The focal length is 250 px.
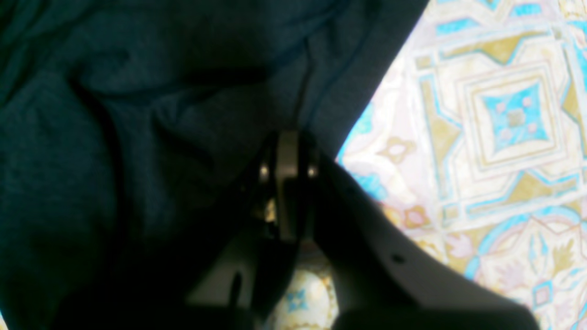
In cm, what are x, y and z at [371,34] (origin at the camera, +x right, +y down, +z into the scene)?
(3.7, -6.3, 11.9)

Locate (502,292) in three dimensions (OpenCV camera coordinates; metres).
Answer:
(0.100, 0.060, 0.118)

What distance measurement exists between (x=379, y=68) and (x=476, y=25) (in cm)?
5.2

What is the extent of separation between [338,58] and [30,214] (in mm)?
156

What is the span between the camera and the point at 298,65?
0.119 m

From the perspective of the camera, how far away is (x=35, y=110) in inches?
4.24

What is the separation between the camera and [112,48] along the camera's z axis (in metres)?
0.108

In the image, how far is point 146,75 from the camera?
110 millimetres

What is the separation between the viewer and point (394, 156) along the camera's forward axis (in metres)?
0.120

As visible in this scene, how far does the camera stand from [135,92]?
0.110 meters

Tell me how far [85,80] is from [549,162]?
217 millimetres

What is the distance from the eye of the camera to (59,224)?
0.361 feet

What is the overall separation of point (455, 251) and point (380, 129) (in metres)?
0.068

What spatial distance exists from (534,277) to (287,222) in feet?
0.404

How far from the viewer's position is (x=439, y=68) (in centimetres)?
12.0

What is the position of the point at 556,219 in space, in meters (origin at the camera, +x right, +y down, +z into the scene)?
(0.126, 0.026, 0.119)

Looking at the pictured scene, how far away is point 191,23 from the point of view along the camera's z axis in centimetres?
11.3

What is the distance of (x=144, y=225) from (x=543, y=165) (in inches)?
7.40
